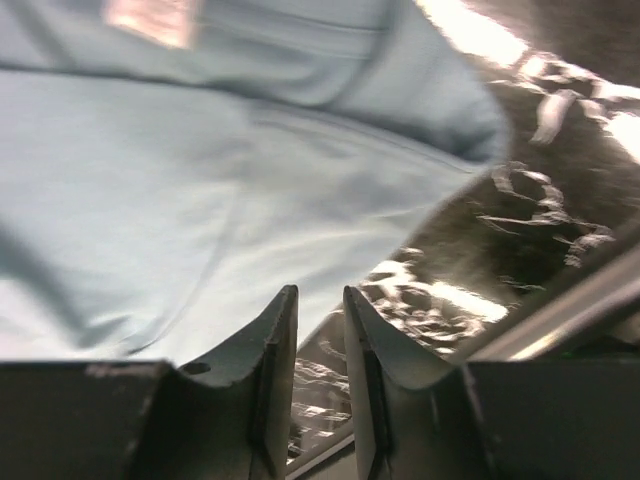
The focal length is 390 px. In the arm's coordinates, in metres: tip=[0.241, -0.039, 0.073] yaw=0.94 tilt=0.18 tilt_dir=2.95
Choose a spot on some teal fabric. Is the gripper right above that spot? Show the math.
Teal fabric: at (178, 184)
Spot straight below the gripper: (329, 203)
Gap right in the picture ~ -0.076 m
Gap up in the picture ~ 0.009 m
Picture right, in the arm's axes = (cos(yaw), sin(yaw)) = (cos(0.94), sin(0.94)) = (0.590, 0.808)
Picture up, in the arm's axes = (-sin(yaw), cos(yaw)) = (-0.808, 0.590)
Move = gap right * picture right + gap up * picture up = -0.076 * (0.590, 0.808) + 0.009 * (-0.808, 0.590) = (-0.052, -0.056) m
Target = tip + move = (0.241, -0.039) + (-0.052, -0.056) = (0.189, -0.095) m
Length of the move = sqrt((-0.052)**2 + (-0.056)**2) = 0.076 m
Lined up (within 0.02 m)? 0.076 >= 0.02, so no
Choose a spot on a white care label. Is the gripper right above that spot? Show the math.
White care label: at (165, 22)
Spot straight below the gripper: (329, 203)
Gap right in the picture ~ -0.062 m
Gap up in the picture ~ 0.081 m
Picture right, in the arm's axes = (cos(yaw), sin(yaw)) = (cos(0.94), sin(0.94)) = (0.590, 0.808)
Picture up, in the arm's axes = (-sin(yaw), cos(yaw)) = (-0.808, 0.590)
Move = gap right * picture right + gap up * picture up = -0.062 * (0.590, 0.808) + 0.081 * (-0.808, 0.590) = (-0.102, -0.002) m
Target = tip + move = (0.241, -0.039) + (-0.102, -0.002) = (0.139, -0.041) m
Length of the move = sqrt((-0.102)**2 + (-0.002)**2) = 0.102 m
Lined up (within 0.02 m)? 0.102 >= 0.02, so no
